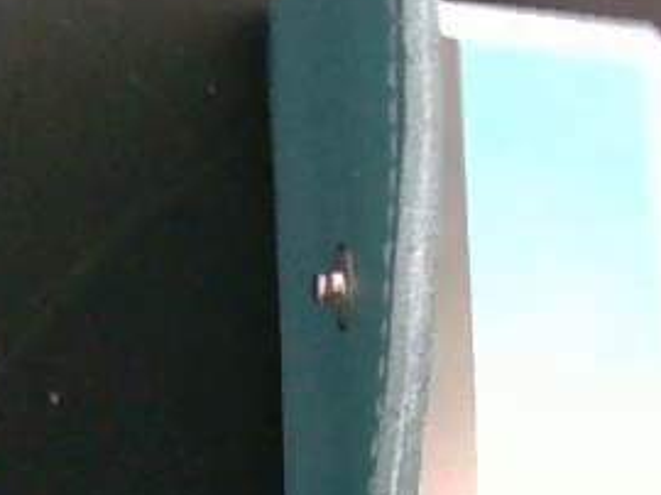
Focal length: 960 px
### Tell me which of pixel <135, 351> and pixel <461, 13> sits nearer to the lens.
pixel <135, 351>

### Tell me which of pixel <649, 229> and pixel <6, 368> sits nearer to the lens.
pixel <6, 368>

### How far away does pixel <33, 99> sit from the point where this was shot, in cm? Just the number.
13.0

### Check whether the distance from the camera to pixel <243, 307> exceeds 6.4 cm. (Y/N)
Y

